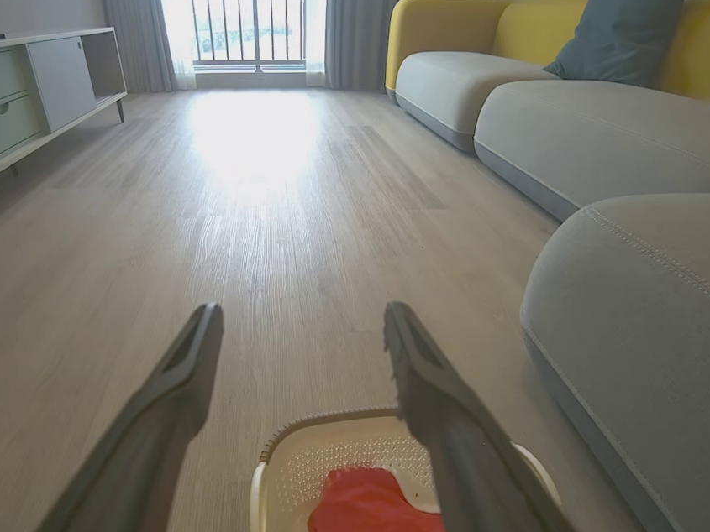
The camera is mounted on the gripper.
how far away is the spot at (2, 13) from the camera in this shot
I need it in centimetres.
161.0 centimetres
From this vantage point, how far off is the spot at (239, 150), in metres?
1.909 metres
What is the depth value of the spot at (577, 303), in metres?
0.605 metres
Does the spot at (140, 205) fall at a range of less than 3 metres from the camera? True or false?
True
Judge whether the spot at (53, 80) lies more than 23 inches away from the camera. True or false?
True
